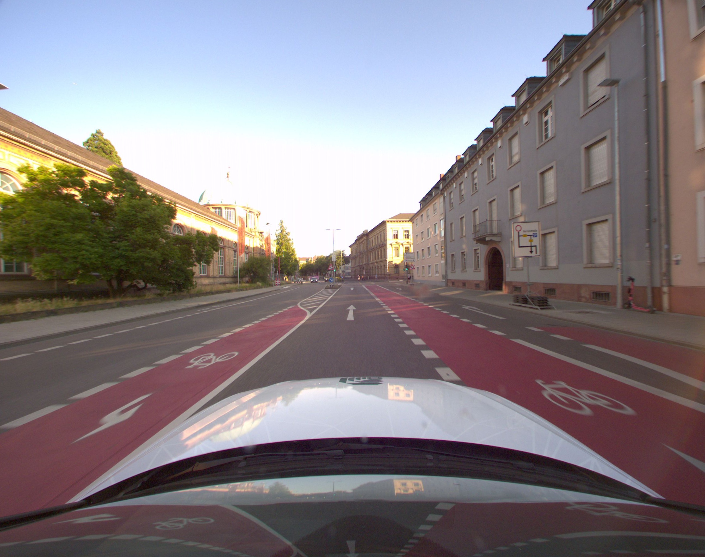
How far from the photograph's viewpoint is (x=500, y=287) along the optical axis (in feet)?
70.3

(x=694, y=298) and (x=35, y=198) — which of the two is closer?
(x=694, y=298)

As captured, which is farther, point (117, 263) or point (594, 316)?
point (117, 263)

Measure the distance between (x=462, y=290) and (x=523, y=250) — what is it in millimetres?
10315

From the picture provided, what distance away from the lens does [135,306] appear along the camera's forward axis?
1501cm

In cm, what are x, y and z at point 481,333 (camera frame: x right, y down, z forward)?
(310, 141, 661)

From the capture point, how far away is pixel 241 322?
9038 millimetres

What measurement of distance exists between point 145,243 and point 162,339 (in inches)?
416

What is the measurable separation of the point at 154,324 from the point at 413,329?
936 cm

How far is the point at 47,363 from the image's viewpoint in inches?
206

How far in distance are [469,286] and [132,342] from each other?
24302 mm

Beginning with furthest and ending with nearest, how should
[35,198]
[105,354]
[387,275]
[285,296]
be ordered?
[387,275], [285,296], [35,198], [105,354]

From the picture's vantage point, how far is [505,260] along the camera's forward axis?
18601 mm

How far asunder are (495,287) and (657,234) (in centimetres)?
1248

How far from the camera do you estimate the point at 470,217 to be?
24148mm

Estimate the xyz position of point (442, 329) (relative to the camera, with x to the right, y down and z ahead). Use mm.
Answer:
(2302, 1407, 7146)

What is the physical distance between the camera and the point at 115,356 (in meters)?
5.48

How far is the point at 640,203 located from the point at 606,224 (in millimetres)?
1620

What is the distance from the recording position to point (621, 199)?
10.4 m

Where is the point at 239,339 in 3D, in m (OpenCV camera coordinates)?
(-2.87, 1.51, 6.42)

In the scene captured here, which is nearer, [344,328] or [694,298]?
[344,328]

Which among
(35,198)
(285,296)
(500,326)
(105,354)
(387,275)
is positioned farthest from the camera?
(387,275)

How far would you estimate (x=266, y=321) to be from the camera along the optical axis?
8921 millimetres
